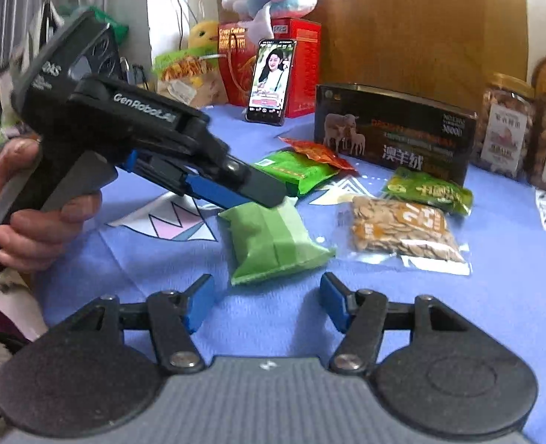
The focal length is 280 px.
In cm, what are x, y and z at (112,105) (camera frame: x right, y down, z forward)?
(-7.5, -5.5, 10.6)

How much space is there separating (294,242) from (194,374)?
4.61 inches

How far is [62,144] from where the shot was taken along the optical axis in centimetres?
12.2

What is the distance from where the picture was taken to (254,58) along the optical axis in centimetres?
47.5

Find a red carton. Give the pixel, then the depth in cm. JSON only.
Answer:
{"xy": [302, 68], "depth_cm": 46.4}

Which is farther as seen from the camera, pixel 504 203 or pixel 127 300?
pixel 504 203

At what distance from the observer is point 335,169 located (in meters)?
0.27

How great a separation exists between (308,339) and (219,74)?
575mm

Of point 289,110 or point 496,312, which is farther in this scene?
point 289,110

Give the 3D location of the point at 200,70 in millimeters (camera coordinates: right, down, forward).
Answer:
(-157, -329, 524)

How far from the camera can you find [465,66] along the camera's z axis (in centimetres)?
33.6

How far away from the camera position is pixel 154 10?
58.2cm

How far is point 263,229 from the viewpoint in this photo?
6.80 inches

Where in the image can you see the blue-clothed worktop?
(459,309)

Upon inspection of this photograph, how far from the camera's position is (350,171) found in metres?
0.29

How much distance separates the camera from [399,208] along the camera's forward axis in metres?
0.21

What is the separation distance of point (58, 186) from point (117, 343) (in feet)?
0.42

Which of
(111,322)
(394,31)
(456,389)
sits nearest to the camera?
(456,389)

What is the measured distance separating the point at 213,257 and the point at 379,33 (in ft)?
1.65
